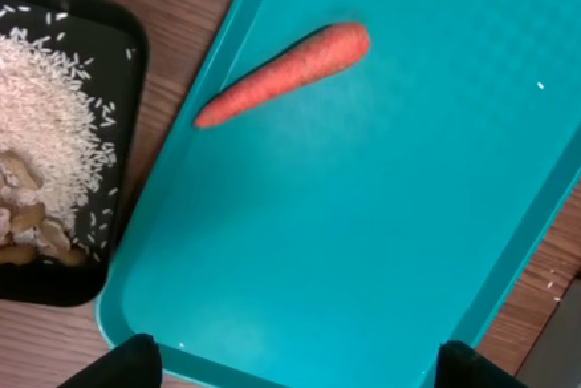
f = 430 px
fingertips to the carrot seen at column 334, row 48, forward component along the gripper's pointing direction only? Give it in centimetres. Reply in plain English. For the fingertips to be even with the carrot seen at column 334, row 48, the arm must advance 22.0 centimetres.
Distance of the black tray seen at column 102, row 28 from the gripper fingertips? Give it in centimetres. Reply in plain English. Measured from the fingertips, the black tray seen at column 102, row 28 is 25.6 centimetres away.
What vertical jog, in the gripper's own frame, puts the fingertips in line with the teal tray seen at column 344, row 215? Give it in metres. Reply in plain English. The TCP, moving up or down in the gripper's own frame to center on the teal tray seen at column 344, row 215, needs to go 0.083 metres down.
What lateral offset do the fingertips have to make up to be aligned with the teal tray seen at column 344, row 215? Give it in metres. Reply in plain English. Measured sideways from the fingers, the position of the teal tray seen at column 344, row 215 is 0.035 metres to the right.
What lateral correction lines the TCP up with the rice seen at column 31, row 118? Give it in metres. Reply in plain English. Measured left/right from the fingertips, the rice seen at column 31, row 118 sits 0.166 metres to the left.
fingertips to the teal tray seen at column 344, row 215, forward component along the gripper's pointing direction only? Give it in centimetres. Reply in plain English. Only counting the approach direction, the teal tray seen at column 344, row 215 is forward of the fingertip plane by 22.5 centimetres.
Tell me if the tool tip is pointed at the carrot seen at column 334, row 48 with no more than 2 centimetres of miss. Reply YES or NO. NO.
